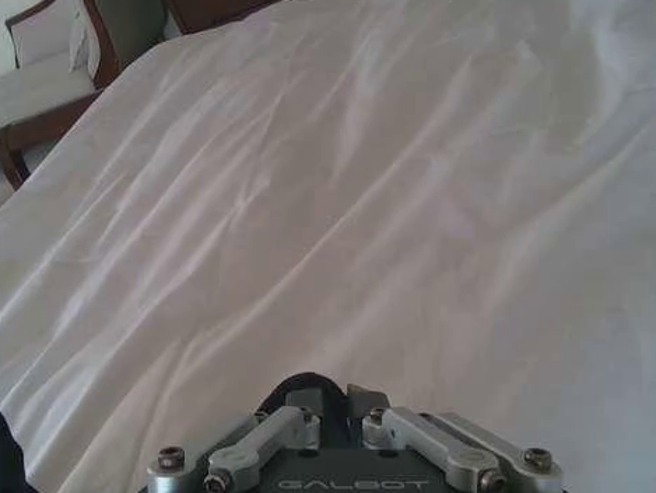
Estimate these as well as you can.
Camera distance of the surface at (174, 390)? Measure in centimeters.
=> The distance from the camera to the surface at (174, 390) is 40.6 centimeters.
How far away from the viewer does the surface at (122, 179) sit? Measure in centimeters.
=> The camera is separated from the surface at (122, 179) by 76.3 centimeters.
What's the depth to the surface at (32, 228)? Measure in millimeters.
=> The z-distance from the camera to the surface at (32, 228) is 737 millimeters.
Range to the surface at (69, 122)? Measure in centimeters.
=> The distance from the camera to the surface at (69, 122) is 139.1 centimeters.
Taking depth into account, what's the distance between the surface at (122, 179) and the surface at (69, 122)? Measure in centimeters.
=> Taking depth into account, the surface at (122, 179) and the surface at (69, 122) are 76.4 centimeters apart.
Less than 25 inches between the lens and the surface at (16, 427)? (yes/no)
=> yes
